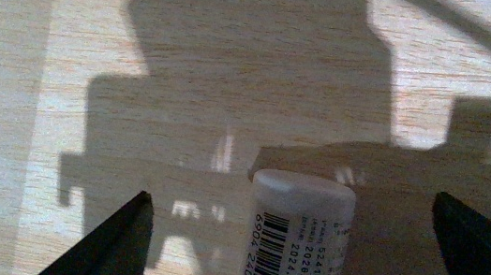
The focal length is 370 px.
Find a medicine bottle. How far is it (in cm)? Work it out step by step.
Location: (293, 260)
Endpoints: (245, 255), (341, 271)
Apparent span = sqrt((341 - 245)^2 + (271 - 255)^2) = 97 px
Actual span ≈ 2.5 cm
Depth = focal length * actual span / apparent span = 370 * 2.5 / 97 = 9.5 cm
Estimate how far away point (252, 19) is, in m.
0.126
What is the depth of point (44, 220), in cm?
13.8
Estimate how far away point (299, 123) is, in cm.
12.2
